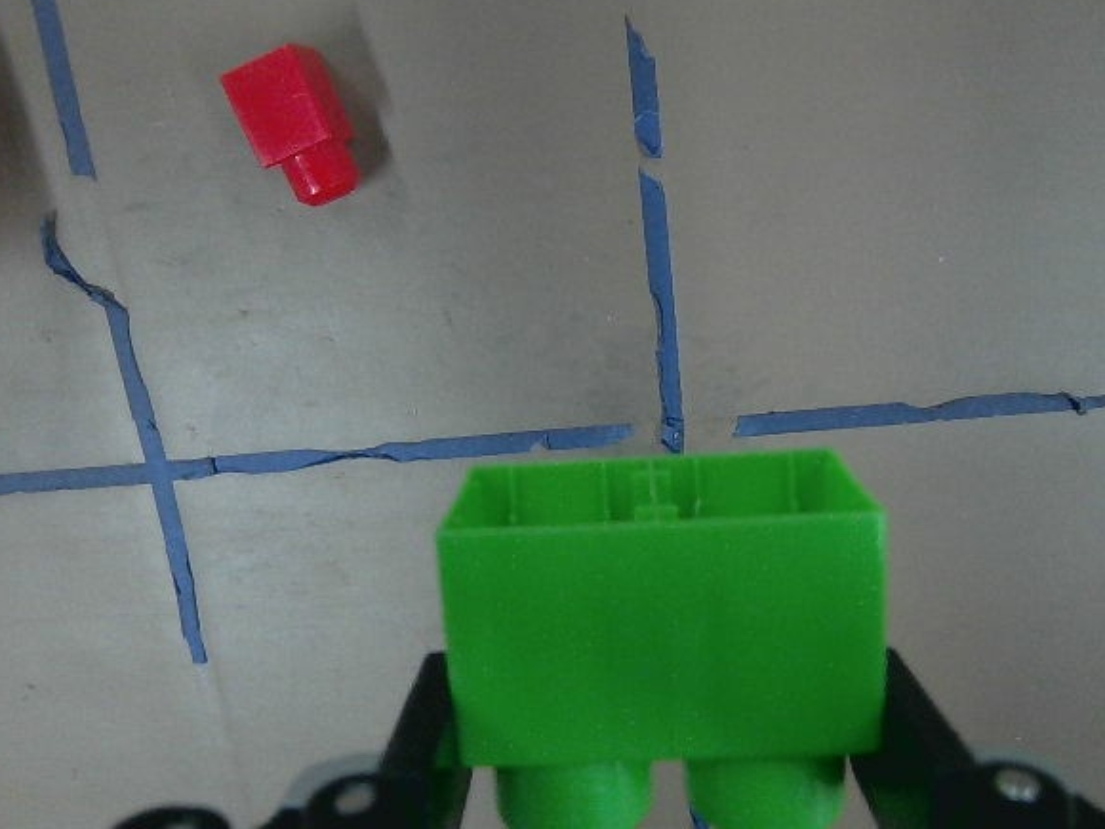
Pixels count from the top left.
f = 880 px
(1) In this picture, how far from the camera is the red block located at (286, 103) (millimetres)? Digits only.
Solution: 330
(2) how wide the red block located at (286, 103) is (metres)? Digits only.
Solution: 0.037
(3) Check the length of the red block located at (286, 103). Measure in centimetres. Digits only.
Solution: 5.7
